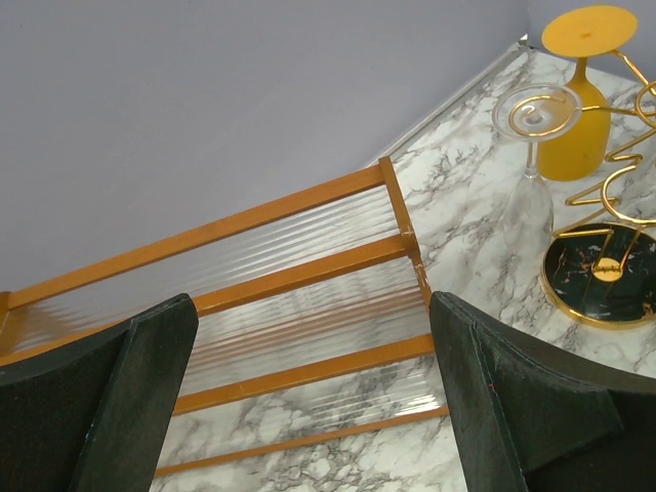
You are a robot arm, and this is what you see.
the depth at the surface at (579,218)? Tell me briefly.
Estimated at 60.0 centimeters.
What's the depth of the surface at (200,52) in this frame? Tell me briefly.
Roughly 52.0 centimeters from the viewpoint.
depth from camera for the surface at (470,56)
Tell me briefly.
80.7 centimeters.
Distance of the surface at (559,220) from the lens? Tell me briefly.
Around 60.9 centimeters.
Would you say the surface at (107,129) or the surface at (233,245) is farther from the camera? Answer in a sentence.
I think the surface at (107,129).
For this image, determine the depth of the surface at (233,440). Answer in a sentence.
Its depth is about 60.0 centimeters.
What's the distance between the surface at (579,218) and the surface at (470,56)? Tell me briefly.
About 41.2 centimeters apart.
